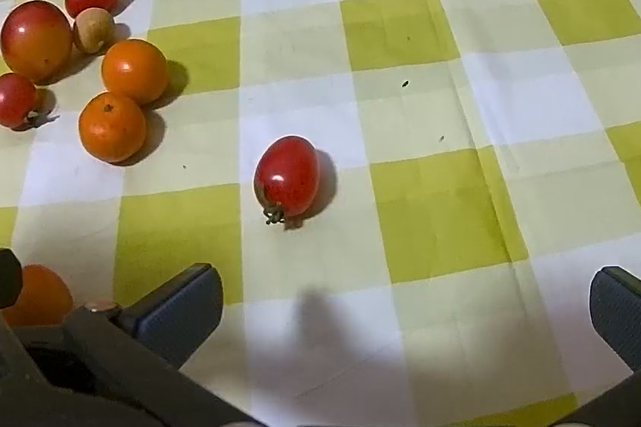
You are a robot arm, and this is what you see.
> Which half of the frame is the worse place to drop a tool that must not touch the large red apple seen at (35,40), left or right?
Left.
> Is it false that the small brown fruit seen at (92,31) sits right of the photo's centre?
Yes.
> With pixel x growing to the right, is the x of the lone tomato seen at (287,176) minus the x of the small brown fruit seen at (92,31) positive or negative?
Positive.
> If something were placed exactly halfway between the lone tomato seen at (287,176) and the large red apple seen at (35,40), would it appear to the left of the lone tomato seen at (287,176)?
Yes.
